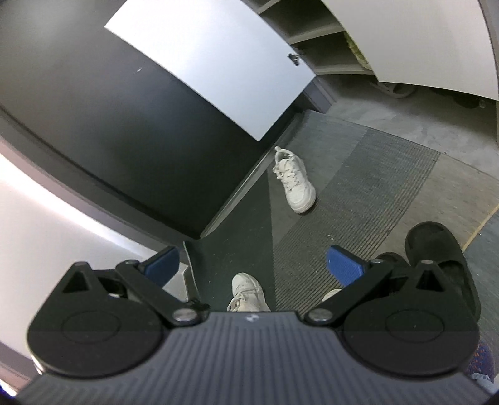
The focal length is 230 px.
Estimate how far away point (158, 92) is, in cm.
89.7
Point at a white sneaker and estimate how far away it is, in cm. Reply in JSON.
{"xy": [248, 298], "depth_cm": 68.6}
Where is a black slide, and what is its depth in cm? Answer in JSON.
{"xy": [430, 241], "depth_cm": 38.4}
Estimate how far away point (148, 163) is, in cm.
101.0
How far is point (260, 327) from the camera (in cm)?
5.2
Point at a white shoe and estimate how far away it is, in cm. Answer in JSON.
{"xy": [290, 170], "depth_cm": 81.5}
